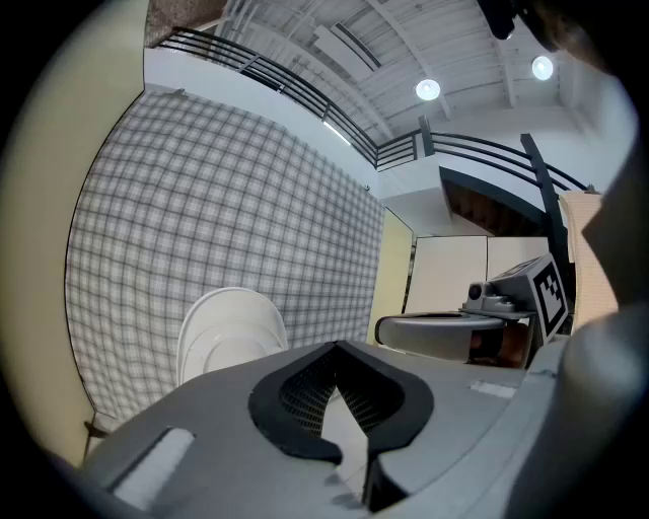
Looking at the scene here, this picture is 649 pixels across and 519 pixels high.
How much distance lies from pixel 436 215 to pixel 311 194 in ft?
8.251

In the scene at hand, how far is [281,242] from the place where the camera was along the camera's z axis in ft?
2.292

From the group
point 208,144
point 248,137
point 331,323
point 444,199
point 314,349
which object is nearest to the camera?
point 314,349

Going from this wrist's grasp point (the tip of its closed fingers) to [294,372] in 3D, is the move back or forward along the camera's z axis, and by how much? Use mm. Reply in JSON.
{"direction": "back", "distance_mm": 45}

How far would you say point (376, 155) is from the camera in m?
2.607

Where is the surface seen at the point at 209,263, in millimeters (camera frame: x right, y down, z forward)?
(-458, 6, 514)

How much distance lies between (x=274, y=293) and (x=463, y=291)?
178.0cm

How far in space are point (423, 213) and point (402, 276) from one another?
1.512 metres

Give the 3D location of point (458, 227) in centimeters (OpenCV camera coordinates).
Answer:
(257.4, -66.3, 240.4)

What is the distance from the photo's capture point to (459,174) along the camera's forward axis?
59.30 inches

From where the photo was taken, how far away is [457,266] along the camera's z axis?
4.517 ft

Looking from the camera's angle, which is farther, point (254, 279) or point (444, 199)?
point (444, 199)

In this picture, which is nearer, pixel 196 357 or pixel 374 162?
pixel 196 357

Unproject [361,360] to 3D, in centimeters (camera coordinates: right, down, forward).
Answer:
(1.9, 5.4, 7.4)

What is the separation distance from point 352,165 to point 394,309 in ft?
6.730

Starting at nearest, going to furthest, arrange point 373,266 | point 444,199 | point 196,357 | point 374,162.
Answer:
point 196,357, point 373,266, point 444,199, point 374,162

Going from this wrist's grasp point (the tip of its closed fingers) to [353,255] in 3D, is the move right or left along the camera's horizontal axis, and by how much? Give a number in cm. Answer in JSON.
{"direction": "right", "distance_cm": 17.6}

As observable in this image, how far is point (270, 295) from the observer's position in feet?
2.214

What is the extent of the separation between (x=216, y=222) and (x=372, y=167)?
2703 mm

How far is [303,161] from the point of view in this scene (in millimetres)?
746

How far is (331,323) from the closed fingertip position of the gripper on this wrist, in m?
0.899

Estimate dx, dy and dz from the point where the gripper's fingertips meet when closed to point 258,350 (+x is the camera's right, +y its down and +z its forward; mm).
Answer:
(-225, 228, 311)

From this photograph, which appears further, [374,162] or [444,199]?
[374,162]

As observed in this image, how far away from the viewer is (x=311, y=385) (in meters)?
0.074

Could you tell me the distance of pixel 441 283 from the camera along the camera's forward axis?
146.4 centimetres

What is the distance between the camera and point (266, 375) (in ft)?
0.199

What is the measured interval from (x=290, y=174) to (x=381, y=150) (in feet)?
9.393
